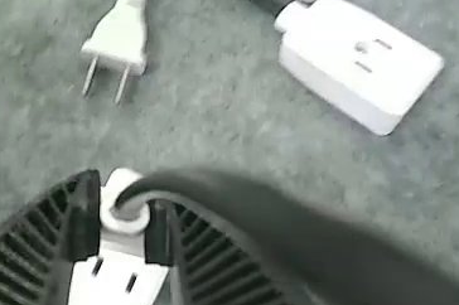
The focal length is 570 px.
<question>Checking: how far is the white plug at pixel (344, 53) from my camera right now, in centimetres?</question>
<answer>20.1 centimetres</answer>
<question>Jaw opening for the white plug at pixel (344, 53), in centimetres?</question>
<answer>3.4 centimetres</answer>
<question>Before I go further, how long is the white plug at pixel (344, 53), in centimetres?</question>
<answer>5.7 centimetres</answer>
